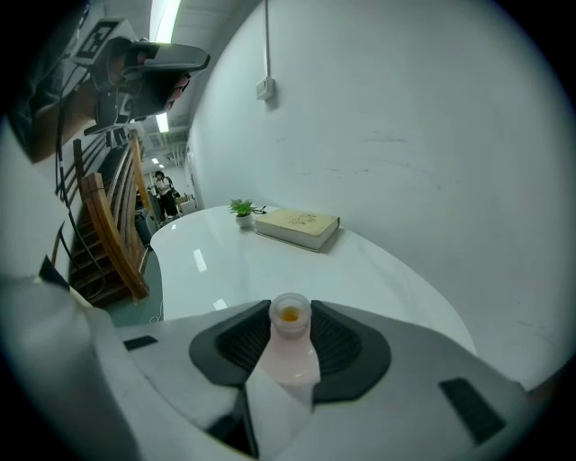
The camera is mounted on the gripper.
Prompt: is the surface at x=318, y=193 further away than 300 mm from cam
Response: yes

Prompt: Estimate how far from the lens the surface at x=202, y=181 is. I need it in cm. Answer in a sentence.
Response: Looking through the camera, the surface at x=202, y=181 is about 210.0 cm away.

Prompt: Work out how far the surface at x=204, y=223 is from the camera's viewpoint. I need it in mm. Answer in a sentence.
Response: Seen from the camera, the surface at x=204, y=223 lies at a depth of 542 mm.

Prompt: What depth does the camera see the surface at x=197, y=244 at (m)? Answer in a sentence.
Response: From the viewpoint of this photo, the surface at x=197, y=244 is 0.382 m away.

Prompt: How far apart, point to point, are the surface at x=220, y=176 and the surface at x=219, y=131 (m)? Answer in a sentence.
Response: The segment joining the surface at x=220, y=176 and the surface at x=219, y=131 has a length of 0.466 m.

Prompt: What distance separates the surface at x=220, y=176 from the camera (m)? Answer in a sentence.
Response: From where the picture was taken, the surface at x=220, y=176 is about 1.300 m away.

